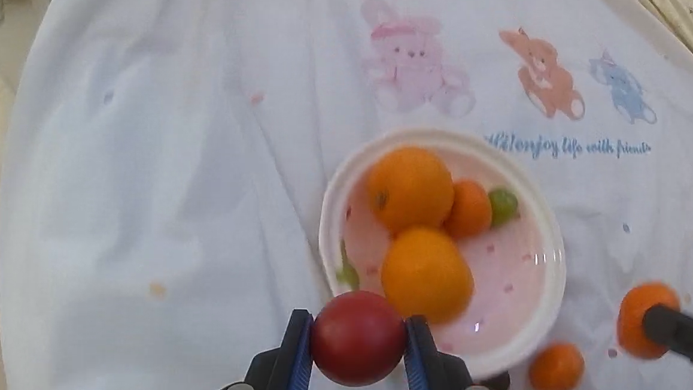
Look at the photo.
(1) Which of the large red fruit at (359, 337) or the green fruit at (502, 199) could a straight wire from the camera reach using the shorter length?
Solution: the large red fruit
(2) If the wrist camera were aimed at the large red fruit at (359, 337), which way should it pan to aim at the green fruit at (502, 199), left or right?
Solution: right
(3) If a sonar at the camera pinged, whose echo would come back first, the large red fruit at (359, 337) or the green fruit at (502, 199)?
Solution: the large red fruit
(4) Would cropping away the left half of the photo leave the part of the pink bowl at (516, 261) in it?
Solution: yes
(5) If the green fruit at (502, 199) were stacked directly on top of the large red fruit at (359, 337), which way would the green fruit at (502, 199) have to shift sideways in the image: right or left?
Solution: left
